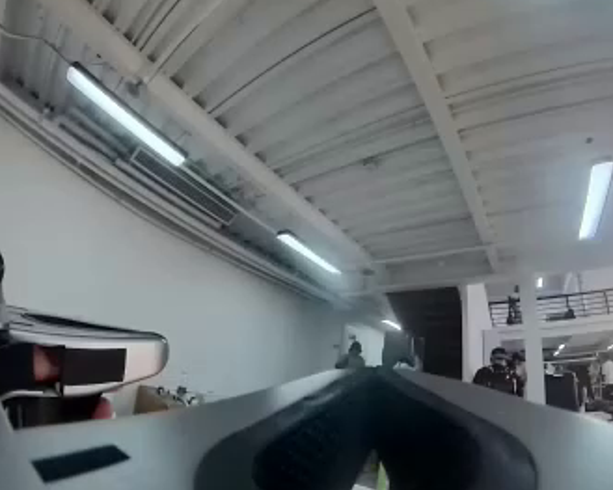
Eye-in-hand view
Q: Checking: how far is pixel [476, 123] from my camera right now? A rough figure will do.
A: Along the camera's viewing axis, pixel [476, 123] is 1.6 m out.
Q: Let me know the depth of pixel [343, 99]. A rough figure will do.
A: The camera is separated from pixel [343, 99] by 1.8 m.
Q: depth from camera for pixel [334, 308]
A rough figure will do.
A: By my estimate, pixel [334, 308] is 5.6 m from the camera.
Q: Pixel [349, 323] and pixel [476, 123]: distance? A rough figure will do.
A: distance from pixel [349, 323] to pixel [476, 123] is roughly 5.0 m
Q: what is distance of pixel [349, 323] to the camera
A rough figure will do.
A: The camera is separated from pixel [349, 323] by 5.9 m.
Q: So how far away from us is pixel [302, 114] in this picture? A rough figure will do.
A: Measured from the camera, pixel [302, 114] is 2.0 m away.
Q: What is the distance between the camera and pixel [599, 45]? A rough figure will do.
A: In this image, the depth of pixel [599, 45] is roughly 0.8 m.
